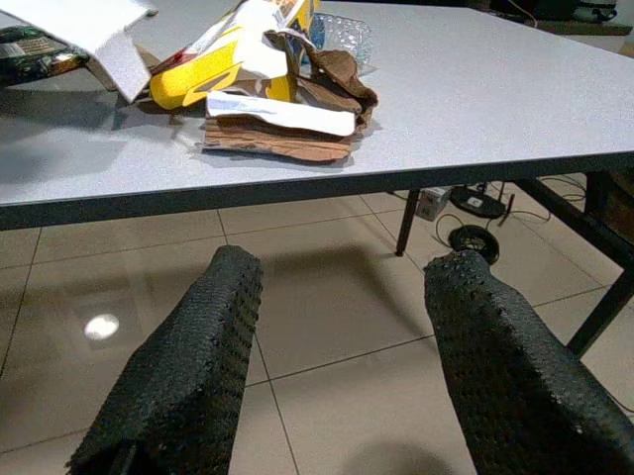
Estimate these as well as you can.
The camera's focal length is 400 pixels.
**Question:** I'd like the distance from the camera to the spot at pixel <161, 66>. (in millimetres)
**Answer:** Estimated at 286 mm.

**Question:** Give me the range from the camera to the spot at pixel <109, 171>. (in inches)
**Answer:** I'd estimate 9.2 in.

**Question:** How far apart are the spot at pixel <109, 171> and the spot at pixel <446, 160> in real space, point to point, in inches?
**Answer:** 8.5 in or so.

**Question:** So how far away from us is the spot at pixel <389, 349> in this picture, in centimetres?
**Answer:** Maybe 97.9 cm.

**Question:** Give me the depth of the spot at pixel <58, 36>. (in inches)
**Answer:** Maybe 9.1 in.

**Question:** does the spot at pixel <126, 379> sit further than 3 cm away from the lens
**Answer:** yep

